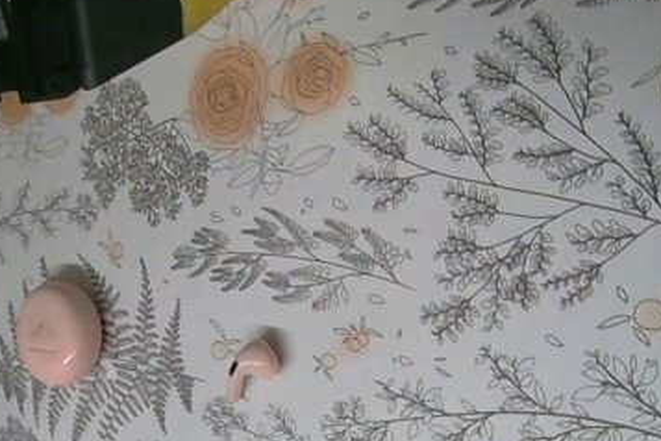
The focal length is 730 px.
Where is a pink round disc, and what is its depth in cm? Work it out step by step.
Pixel: (58, 334)
Edge pixels: (59, 280), (59, 386)
Span in the image = 386 - 280 = 106 px
Physical span ≈ 5.0 cm
Depth = focal length × physical span / span in the image = 730 × 5.0 / 106 = 34.4 cm
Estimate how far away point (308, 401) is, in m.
0.28
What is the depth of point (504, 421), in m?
0.23
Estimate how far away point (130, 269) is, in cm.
33.2
